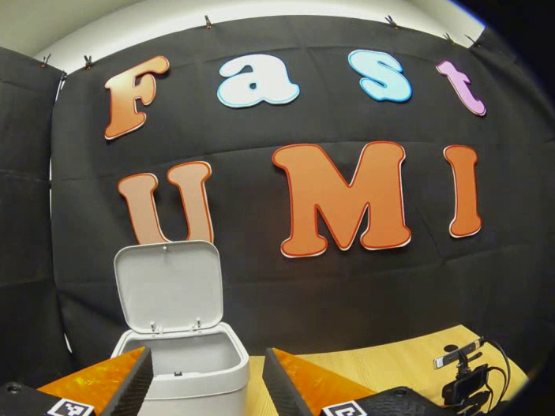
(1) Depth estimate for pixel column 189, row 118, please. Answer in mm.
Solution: The z-distance from the camera to pixel column 189, row 118 is 715 millimetres.
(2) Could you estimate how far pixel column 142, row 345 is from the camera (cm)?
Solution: The range from the camera to pixel column 142, row 345 is 40.8 centimetres.
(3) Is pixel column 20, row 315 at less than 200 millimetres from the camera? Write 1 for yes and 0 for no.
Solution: 0
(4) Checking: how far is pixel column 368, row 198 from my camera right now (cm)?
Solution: Seen from the camera, pixel column 368, row 198 lies at a depth of 66.0 centimetres.
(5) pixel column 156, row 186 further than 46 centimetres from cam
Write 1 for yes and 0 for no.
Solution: 1
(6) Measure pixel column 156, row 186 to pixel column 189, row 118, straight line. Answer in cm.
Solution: Going straight from pixel column 156, row 186 to pixel column 189, row 118 covers 27.1 centimetres.
